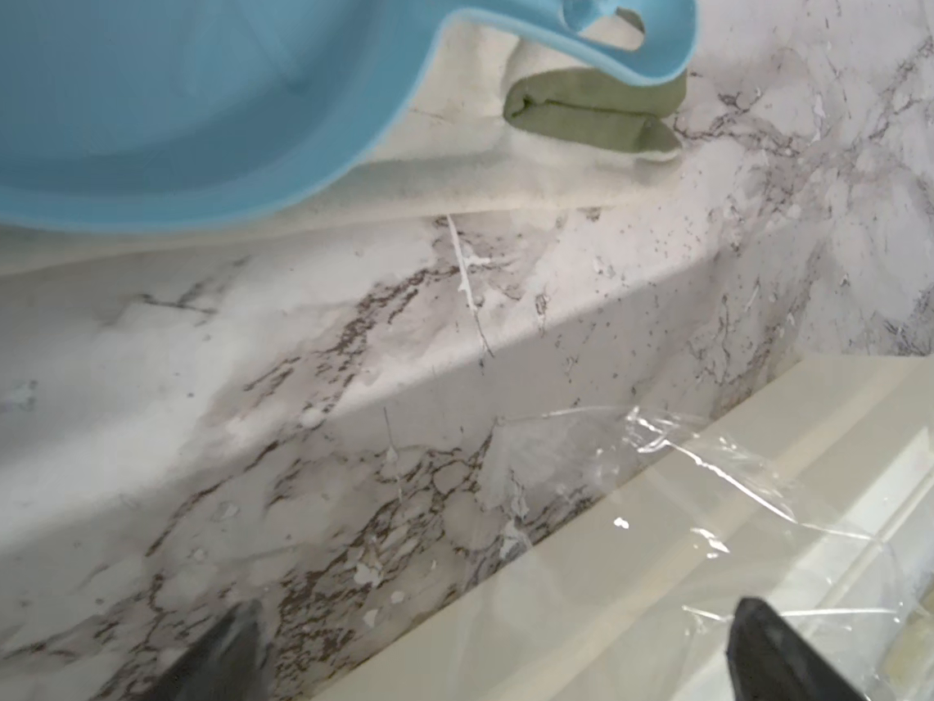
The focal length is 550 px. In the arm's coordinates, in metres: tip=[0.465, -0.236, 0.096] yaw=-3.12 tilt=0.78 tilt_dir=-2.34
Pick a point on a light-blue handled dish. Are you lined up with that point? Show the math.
Light-blue handled dish: at (39, 21)
Where the gripper would land if it went straight down: (339, 511)
Error right in the picture ≈ -0.069 m
Error up in the picture ≈ 0.107 m
Picture right, in the arm's axes = (cos(yaw), sin(yaw)) = (cos(-3.12), sin(-3.12)) = (-1.000, -0.022)
Picture up, in the arm's axes = (-sin(yaw), cos(yaw)) = (0.022, -1.000)
Move = error right · picture right + error up · picture up = -0.069 · (-1.000, -0.022) + 0.107 · (0.022, -1.000) = (0.071, -0.105) m
Target = tip + move = (0.465, -0.236) + (0.071, -0.105) = (0.536, -0.341) m
Length of the move = √(0.071² + (-0.105)²) = 0.127 m
Lined up (within 0.02 m)? 0.127 ≥ 0.02, so no
